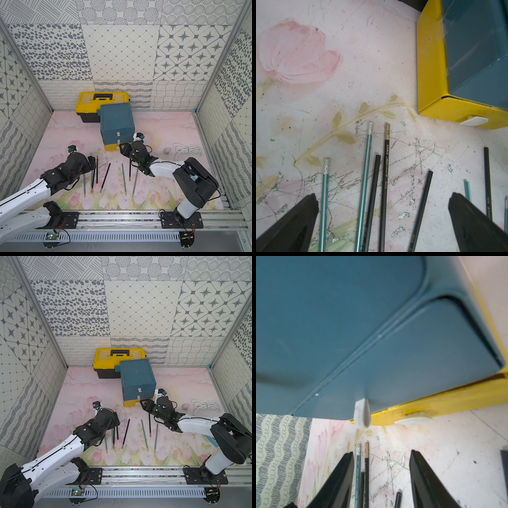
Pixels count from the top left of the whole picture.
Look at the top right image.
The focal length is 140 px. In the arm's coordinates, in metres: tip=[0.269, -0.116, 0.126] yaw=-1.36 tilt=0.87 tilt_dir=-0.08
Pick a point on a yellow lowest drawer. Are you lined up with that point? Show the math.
Yellow lowest drawer: at (431, 87)
Spot straight below the gripper: (357, 190)
Gap right in the picture ≈ 0.097 m
Gap up in the picture ≈ 0.138 m
Picture right, in the arm's axes = (cos(yaw), sin(yaw)) = (cos(-1.36), sin(-1.36)) = (0.209, -0.978)
Picture up, in the arm's axes = (-sin(yaw), cos(yaw)) = (0.978, 0.209)
Move = gap right · picture right + gap up · picture up = 0.097 · (0.209, -0.978) + 0.138 · (0.978, 0.209) = (0.155, -0.066) m
Goal = tip + move = (0.269, -0.116) + (0.155, -0.066) = (0.424, -0.182) m
Distance to move = √(0.155² + (-0.066)²) = 0.168 m
Lined up (within 0.02 m)? 0.168 ≥ 0.02, so no
